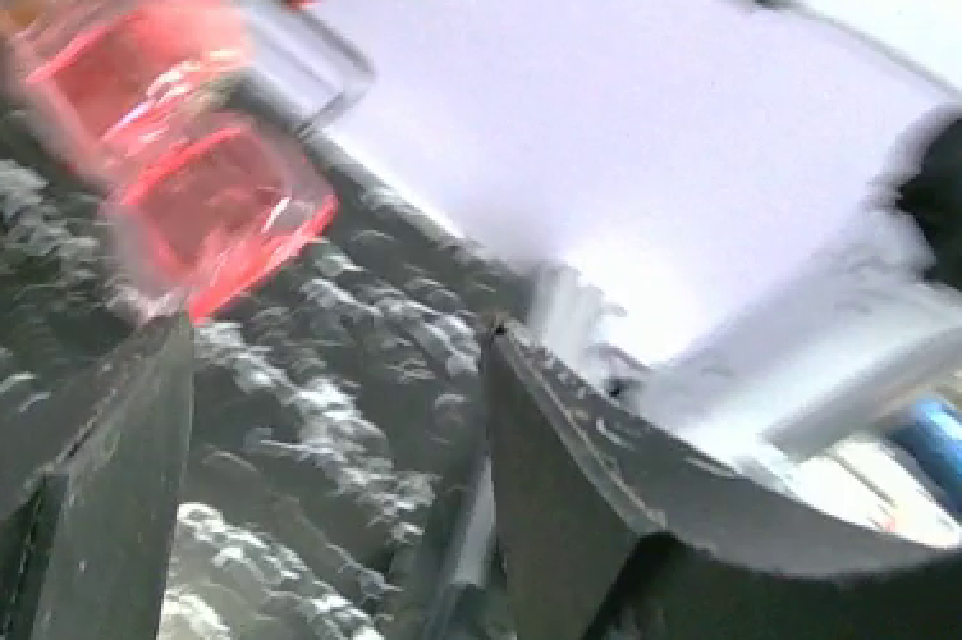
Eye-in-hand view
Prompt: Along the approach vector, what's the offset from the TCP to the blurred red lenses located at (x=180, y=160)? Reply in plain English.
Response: Approx. 8.8 centimeters.

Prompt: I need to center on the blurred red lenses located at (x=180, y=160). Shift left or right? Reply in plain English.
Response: I'm going with left.

